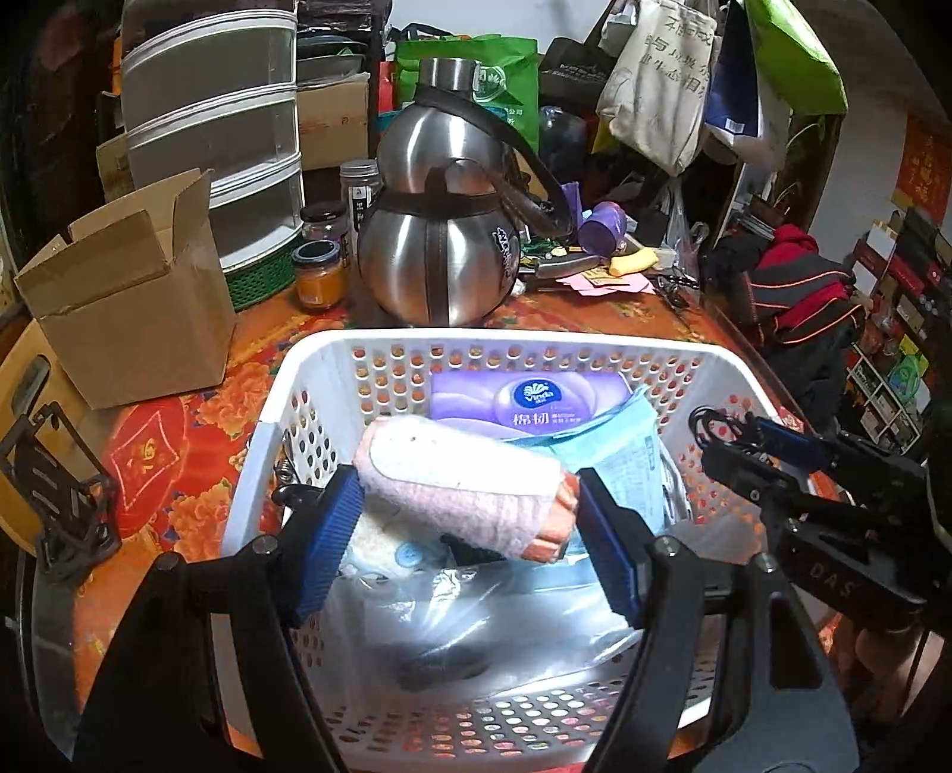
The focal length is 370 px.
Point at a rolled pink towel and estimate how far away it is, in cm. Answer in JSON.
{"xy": [464, 476], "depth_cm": 10.7}
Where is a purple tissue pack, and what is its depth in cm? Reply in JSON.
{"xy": [530, 399], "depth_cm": 19.6}
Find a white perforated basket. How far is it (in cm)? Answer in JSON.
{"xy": [476, 341], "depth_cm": 21.1}
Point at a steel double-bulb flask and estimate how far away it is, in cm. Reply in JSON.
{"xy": [441, 262], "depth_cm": 30.2}
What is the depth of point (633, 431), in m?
0.151
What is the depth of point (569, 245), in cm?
52.2
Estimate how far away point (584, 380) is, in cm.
21.0
